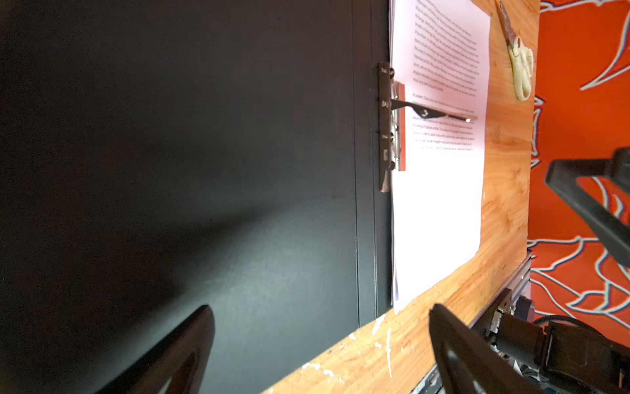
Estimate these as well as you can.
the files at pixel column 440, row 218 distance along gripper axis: 16 cm
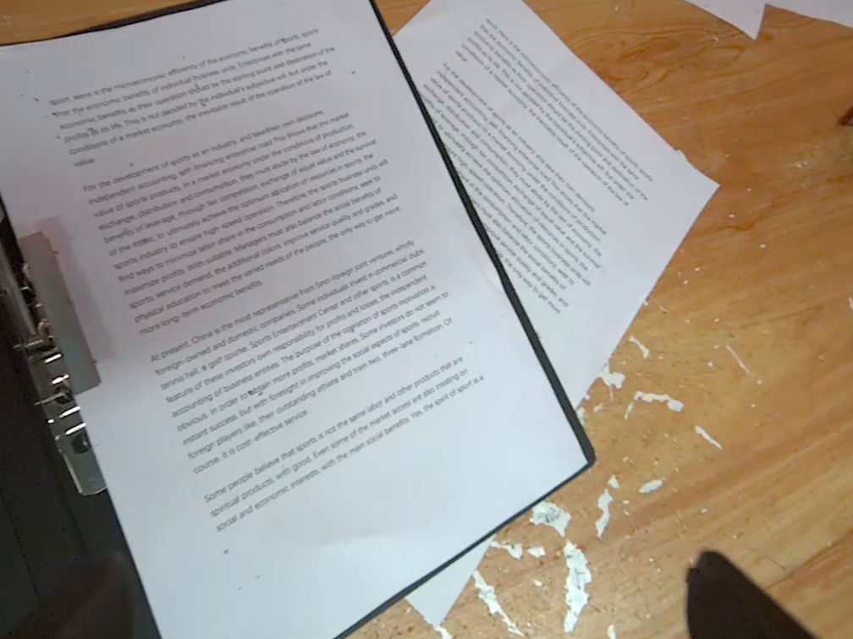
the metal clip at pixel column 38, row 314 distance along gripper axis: 16 cm
